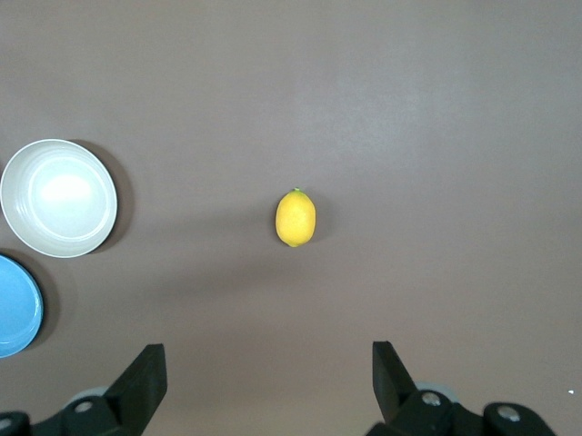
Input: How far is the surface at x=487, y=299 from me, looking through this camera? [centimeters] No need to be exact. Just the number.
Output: 59
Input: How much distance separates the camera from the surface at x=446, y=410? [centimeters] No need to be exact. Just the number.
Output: 10
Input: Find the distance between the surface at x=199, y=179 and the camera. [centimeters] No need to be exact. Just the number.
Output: 58
